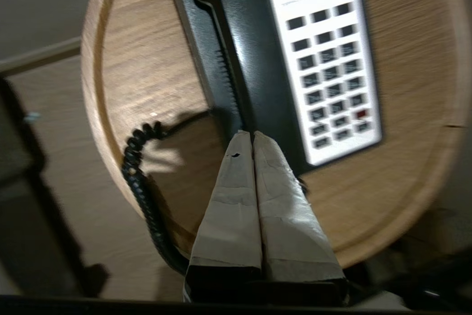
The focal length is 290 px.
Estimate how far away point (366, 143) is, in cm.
28.3
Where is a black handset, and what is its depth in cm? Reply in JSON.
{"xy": [280, 39], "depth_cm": 24.1}
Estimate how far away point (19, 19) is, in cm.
56.9
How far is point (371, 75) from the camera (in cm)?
27.4
